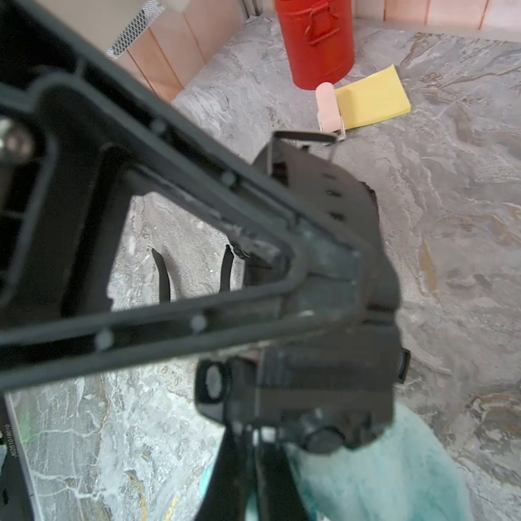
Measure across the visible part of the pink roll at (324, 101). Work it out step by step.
Physical size ≈ 6.3 cm
Endpoints: (320, 83), (333, 132)
Size in the image = √((333 - 320)² + (132 - 83)²) = 51 px
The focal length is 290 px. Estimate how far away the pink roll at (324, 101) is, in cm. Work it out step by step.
Distance from the camera = focal length × physical size / size in the image = 290 × 6.3 / 51 = 35.8 cm
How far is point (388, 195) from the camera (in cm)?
31.2
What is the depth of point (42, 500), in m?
0.31
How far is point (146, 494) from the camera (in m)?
0.27
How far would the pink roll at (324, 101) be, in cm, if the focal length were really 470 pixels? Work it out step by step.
Distance from the camera = focal length × physical size / size in the image = 470 × 6.3 / 51 = 58.1 cm
